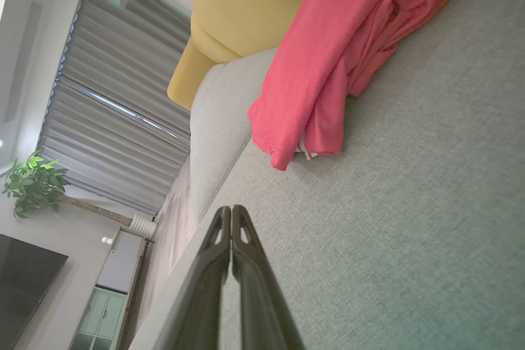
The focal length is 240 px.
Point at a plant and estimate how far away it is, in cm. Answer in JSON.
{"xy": [35, 183], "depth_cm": 283.8}
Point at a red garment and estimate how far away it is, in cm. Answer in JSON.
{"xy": [343, 35], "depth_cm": 17.6}
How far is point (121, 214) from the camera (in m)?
3.782
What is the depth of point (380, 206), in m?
0.150
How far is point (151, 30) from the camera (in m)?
3.064
